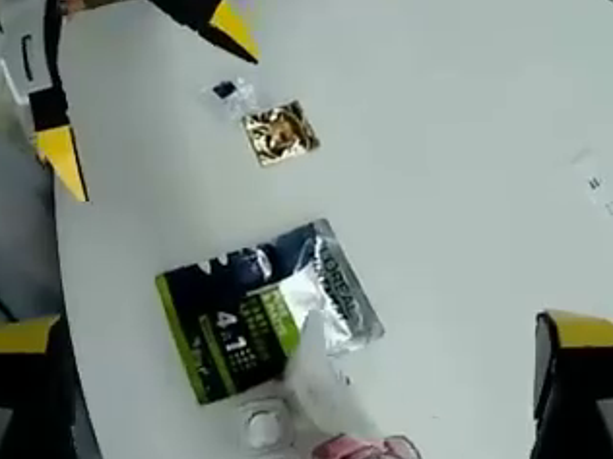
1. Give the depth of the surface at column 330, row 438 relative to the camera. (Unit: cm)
18.6 cm
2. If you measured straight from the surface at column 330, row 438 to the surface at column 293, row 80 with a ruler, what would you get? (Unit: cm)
37.8 cm
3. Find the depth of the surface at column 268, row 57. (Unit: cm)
45.3 cm
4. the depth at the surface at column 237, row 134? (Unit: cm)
40.3 cm
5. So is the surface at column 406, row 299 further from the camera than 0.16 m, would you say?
Yes
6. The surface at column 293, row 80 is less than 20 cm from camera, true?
No
